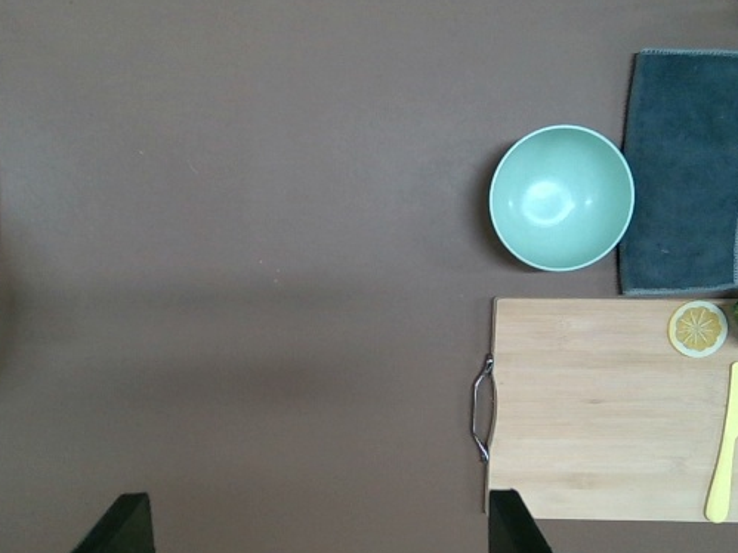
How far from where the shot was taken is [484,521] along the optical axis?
0.613 metres

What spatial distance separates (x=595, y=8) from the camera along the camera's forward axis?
56.3 cm

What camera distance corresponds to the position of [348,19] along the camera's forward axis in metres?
0.565

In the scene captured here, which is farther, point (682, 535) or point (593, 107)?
point (682, 535)

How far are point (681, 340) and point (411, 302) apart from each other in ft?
0.904

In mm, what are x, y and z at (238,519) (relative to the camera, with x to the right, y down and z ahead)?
(-143, 267, 617)

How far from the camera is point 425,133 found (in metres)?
0.576

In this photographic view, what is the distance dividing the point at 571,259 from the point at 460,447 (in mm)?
227

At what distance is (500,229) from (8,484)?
59.5cm

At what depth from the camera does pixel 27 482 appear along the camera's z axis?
24.20 inches

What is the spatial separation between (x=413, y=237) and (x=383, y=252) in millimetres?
34

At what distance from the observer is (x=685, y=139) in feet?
1.875

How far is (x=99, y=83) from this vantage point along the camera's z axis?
0.573m

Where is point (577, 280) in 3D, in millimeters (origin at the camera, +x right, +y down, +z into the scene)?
(214, 4, 590)

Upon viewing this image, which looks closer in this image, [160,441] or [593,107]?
[593,107]

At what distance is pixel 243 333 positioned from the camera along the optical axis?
59.7 cm

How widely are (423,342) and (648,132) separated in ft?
1.003

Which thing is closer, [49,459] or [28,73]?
[28,73]

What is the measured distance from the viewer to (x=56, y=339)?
599 millimetres

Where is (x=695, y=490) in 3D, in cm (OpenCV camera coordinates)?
(34.5, 22.6, 59.9)

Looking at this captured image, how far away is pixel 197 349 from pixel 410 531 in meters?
0.303
